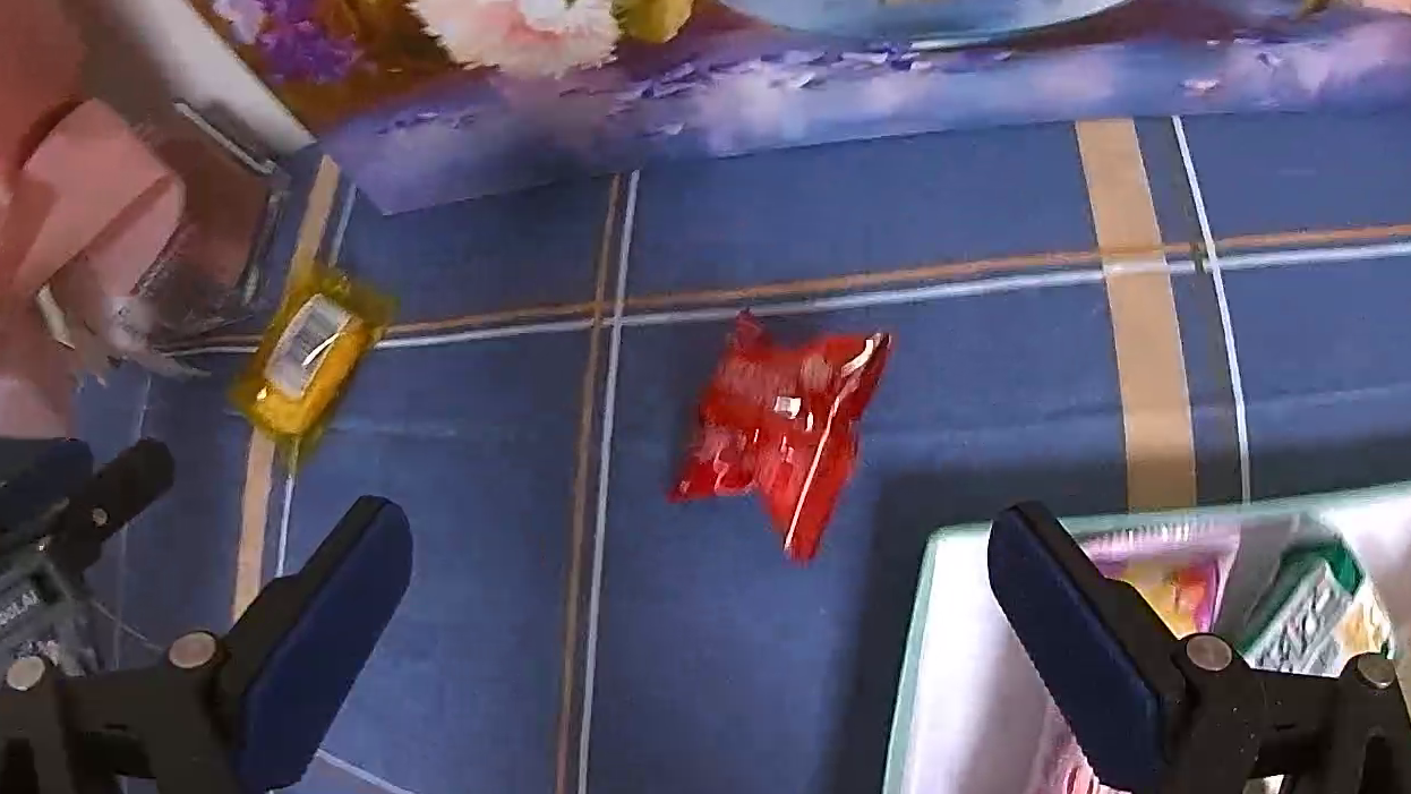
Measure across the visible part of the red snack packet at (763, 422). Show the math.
Physical size ≈ 4.8 cm
Endpoints: (699, 402), (856, 452)
Apparent size = √((856 - 699)² + (452 - 402)²) = 165 px
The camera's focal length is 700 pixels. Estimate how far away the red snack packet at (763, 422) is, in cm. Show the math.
Depth = focal length · physical size / apparent size = 700 · 4.8 / 165 = 20.4 cm
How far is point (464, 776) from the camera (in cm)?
23.3
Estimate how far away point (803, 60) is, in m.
0.24
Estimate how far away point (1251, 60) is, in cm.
19.0
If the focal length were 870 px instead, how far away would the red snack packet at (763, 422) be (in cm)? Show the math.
Depth = focal length · physical size / apparent size = 870 · 4.8 / 165 = 25.3 cm
